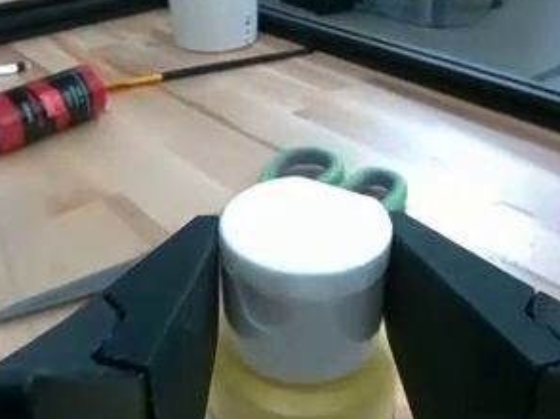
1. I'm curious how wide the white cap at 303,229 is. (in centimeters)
2.4 cm.
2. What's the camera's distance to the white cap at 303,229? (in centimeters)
9.6 cm.
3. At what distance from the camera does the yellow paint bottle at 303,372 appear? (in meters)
0.093 m.
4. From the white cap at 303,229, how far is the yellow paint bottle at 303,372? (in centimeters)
2.1 cm.
